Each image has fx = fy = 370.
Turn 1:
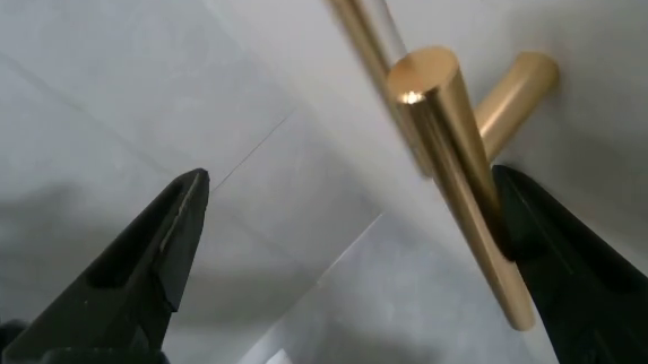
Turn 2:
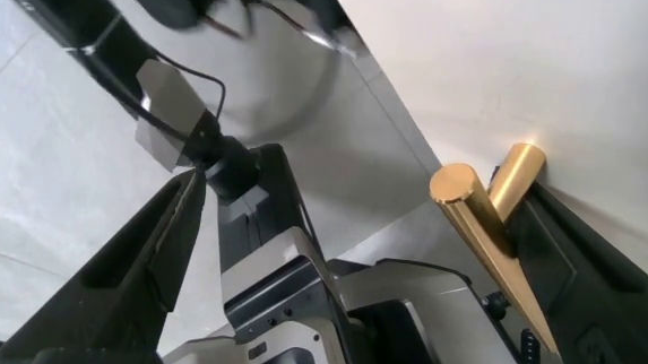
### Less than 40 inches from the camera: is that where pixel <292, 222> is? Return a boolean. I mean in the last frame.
True

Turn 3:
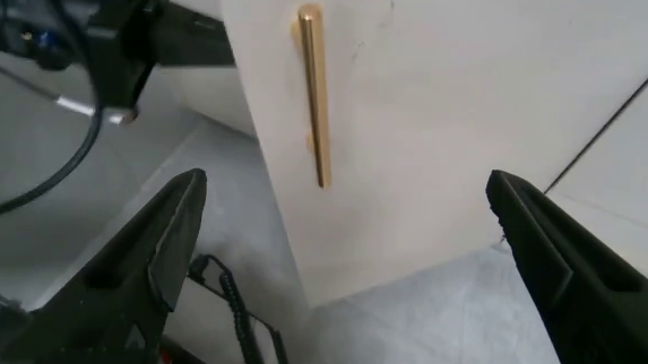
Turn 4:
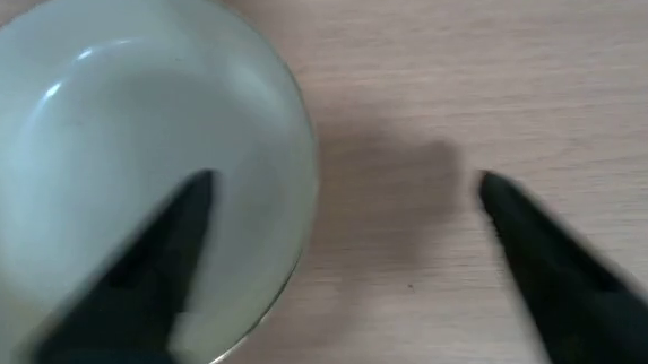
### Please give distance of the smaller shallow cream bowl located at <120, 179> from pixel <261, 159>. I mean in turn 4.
Close to 2.7 inches.

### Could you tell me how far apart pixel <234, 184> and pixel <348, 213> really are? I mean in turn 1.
roughly 11.0 inches

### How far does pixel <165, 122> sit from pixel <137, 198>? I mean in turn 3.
Around 8.4 inches, point to point.

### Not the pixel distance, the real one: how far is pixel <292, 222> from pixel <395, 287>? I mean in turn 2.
The distance is about 10.3 inches.

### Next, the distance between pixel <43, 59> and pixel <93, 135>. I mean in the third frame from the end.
Straight line: 5.5 inches.

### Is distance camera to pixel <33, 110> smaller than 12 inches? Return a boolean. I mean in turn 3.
False

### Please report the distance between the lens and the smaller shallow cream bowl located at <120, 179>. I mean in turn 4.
I'd say 6.7 inches.

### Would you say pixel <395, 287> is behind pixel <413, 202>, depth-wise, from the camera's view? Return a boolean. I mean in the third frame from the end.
False

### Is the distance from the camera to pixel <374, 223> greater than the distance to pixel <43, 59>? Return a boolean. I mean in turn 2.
True

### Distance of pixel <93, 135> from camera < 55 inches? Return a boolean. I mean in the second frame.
True

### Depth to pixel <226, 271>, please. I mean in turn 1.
It's 29.2 inches away.

